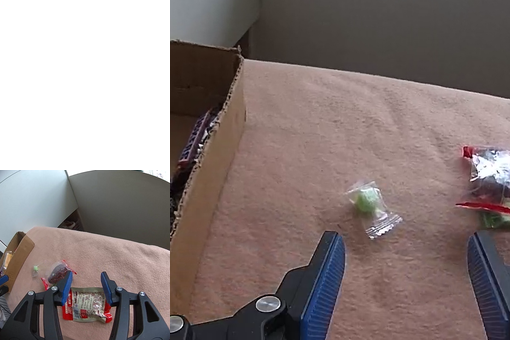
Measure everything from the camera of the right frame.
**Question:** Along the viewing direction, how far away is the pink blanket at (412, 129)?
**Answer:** 28.6 centimetres

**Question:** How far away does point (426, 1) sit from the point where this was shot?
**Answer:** 63.7 centimetres

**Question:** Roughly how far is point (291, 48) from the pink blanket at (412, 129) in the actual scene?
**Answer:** 56.9 centimetres

